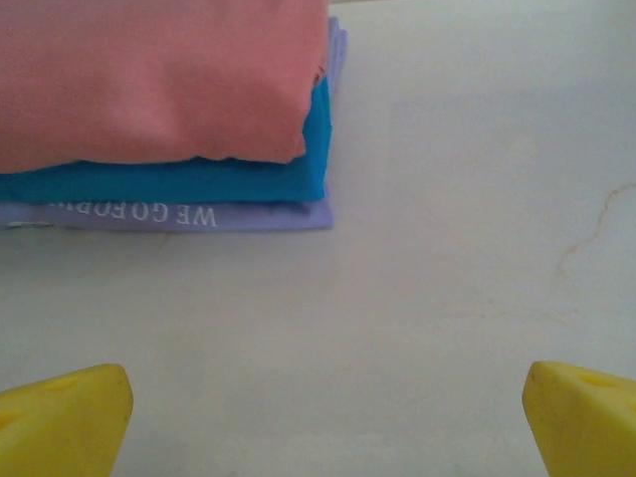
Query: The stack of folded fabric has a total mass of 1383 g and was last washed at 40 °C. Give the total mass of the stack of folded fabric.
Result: 1383 g
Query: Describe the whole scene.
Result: A stack of folded fabric items in different colours sits at the upper left on a pale, smooth surface with faint veins. Two yellow gripper fingers show at the lower corners, and the rest of the surface is mostly bare.
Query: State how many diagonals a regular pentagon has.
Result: A regular pentagon has five diagonals.
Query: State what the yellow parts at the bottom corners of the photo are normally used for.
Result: Gripping and picking up objects
Query: Distance of the pink shirt at (148, 77) from the lens in mm? Answer in JSON.
Result: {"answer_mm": 146}
Query: Find the depth of the lilac shirt at (248, 215). Give it in mm. Answer in JSON.
Result: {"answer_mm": 185}
